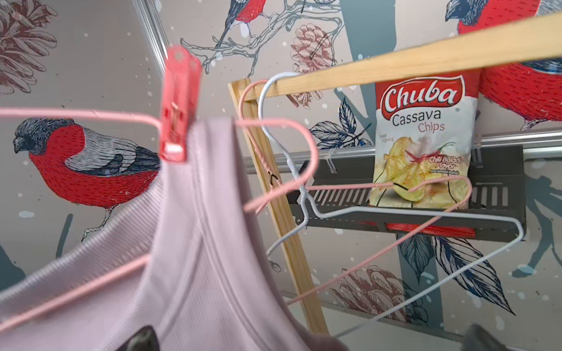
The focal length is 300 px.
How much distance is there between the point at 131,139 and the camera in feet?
2.715

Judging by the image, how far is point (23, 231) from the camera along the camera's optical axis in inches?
26.43

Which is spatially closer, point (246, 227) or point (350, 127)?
point (246, 227)

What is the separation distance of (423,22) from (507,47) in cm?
47.2

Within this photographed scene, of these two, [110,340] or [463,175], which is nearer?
[110,340]

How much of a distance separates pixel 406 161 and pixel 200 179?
404mm

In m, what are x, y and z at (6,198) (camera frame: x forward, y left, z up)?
(0.653, 0.539, -0.040)

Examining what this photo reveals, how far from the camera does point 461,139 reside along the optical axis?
428 millimetres

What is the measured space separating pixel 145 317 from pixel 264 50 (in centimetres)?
62.4

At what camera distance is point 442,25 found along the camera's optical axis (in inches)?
18.71

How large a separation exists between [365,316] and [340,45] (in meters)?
0.634

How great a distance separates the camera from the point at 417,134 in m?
0.466

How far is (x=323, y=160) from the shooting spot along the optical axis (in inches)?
25.68

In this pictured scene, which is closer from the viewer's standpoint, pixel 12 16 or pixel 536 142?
pixel 536 142

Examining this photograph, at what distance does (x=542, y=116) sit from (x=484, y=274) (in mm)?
329

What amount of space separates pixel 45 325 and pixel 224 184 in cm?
14.4

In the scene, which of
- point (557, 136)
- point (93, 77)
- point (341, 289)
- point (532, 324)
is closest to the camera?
point (557, 136)

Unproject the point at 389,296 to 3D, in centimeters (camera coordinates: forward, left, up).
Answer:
(76.4, -28.1, -28.9)

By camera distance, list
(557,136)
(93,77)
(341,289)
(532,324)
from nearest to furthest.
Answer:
(557,136)
(532,324)
(93,77)
(341,289)

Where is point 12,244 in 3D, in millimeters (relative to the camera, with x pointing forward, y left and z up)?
(660, 530, -128)

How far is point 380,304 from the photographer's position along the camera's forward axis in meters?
0.785

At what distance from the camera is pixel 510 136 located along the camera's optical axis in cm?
43.4

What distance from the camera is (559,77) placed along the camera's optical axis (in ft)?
1.341
